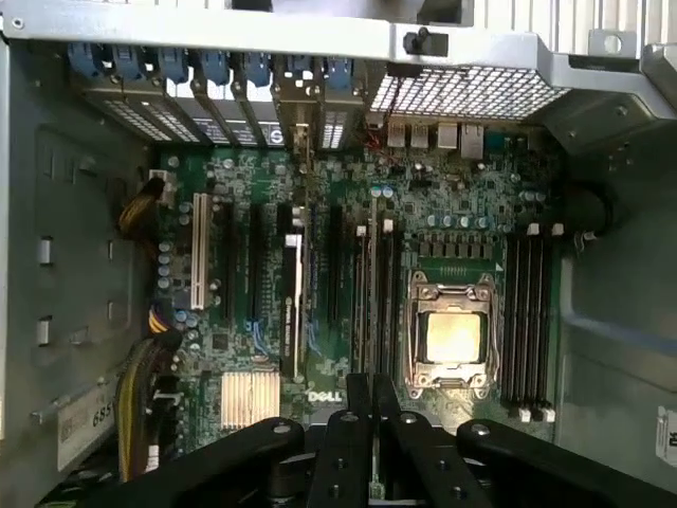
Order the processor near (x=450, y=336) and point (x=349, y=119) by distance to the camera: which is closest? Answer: point (x=349, y=119)
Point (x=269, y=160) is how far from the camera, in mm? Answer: around 323 mm
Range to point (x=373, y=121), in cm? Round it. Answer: around 30 cm
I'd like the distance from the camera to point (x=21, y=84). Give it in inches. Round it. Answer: around 7 in
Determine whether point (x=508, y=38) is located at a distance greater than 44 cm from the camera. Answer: no
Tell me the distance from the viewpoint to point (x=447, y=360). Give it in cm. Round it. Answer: around 33 cm
